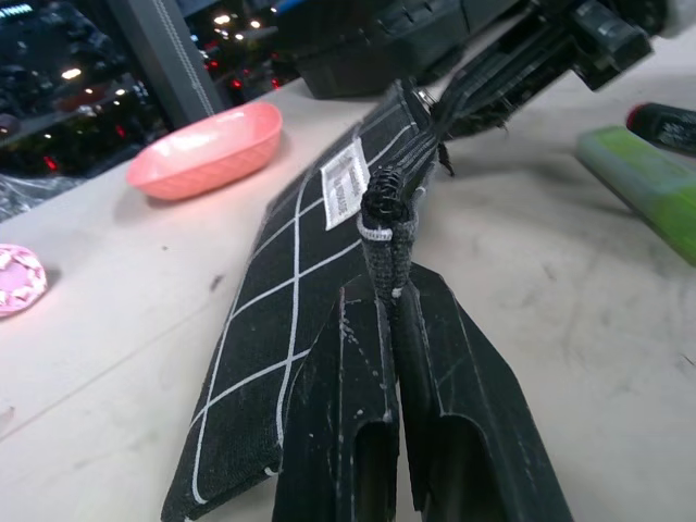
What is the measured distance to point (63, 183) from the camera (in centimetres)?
81.6

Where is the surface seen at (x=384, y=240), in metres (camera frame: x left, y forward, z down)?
(-0.006, 0.073, -0.004)

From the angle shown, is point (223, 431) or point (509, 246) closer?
point (223, 431)

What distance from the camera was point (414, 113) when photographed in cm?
20.6

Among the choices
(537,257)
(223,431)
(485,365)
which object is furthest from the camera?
(537,257)

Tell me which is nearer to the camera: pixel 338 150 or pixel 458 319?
pixel 458 319

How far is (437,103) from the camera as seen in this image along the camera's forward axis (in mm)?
221

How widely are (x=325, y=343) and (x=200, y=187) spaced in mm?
324

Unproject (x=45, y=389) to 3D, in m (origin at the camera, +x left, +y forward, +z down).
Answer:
(0.151, 0.212, 0.064)

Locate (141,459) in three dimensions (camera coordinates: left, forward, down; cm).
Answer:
(7.7, 16.0, 7.4)

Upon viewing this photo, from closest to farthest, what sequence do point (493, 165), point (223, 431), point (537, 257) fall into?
point (223, 431)
point (537, 257)
point (493, 165)

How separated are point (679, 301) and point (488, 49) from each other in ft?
0.452

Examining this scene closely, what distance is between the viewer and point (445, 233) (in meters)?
0.234

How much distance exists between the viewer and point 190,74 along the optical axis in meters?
0.773

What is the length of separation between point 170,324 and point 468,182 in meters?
0.193

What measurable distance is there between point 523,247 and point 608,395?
0.087m

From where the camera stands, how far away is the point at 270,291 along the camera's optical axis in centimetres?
16.8

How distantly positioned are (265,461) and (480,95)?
0.180m

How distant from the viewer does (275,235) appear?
20.1cm

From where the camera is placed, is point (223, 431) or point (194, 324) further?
point (194, 324)

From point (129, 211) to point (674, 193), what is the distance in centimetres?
40.7

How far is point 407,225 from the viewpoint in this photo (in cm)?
7.4

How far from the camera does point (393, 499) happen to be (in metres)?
0.064
